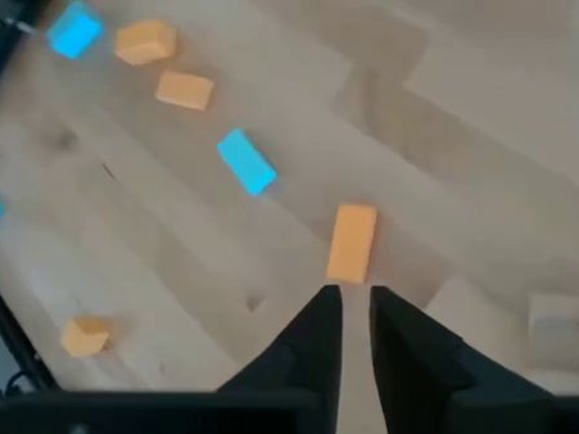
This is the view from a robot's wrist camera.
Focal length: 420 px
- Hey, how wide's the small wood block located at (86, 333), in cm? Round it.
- 5 cm
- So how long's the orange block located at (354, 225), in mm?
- 60 mm
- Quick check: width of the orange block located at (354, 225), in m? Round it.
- 0.03 m
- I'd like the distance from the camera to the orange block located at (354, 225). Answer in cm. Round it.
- 34 cm
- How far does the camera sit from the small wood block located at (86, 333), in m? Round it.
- 0.44 m
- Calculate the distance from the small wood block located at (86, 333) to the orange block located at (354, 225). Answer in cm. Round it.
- 31 cm
